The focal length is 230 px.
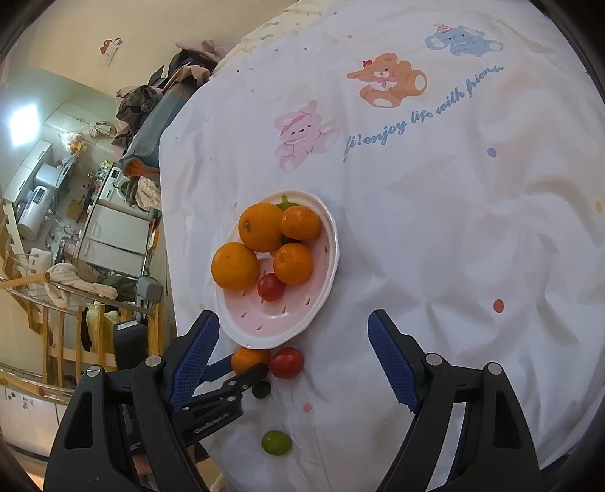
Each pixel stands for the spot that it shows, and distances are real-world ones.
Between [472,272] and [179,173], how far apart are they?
0.560 m

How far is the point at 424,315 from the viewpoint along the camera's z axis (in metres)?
0.160

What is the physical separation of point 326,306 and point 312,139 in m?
0.233

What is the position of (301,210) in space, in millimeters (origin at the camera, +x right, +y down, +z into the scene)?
(8, -43, 242)

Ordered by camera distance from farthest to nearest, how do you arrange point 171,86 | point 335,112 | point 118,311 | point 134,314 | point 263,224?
point 134,314
point 118,311
point 171,86
point 335,112
point 263,224

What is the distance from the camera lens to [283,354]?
22.0cm

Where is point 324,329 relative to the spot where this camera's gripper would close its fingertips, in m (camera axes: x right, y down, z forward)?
(0.029, 0.038, 0.085)

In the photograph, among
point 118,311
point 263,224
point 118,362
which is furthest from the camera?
point 118,311

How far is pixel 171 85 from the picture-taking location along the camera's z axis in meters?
0.671

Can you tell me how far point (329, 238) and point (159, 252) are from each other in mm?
2260

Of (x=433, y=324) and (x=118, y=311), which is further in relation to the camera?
(x=118, y=311)

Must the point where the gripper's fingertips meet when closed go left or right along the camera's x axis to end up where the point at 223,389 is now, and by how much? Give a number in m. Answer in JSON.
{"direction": "left", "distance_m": 0.065}

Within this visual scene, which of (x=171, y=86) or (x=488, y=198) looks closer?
(x=488, y=198)

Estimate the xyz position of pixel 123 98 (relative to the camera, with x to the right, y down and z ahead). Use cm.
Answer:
(-81.0, -72.9, 69.8)

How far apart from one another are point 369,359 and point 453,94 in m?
0.301

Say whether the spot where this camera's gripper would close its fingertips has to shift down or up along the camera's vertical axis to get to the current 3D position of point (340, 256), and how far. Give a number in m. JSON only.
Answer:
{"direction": "up", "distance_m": 0.032}

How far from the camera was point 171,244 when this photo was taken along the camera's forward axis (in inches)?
18.21

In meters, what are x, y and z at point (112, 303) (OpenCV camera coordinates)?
(-1.120, 0.318, 1.102)

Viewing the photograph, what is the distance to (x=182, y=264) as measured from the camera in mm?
389

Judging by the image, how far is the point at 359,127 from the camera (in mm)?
249

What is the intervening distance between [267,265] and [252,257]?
1.00 inches

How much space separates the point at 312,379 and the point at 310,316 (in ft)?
0.219

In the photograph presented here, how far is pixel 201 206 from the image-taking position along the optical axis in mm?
424

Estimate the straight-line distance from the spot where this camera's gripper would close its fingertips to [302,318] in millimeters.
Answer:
105

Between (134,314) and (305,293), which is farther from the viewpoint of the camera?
(134,314)

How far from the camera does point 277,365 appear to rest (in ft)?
0.707

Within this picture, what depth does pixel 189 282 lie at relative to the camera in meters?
0.360
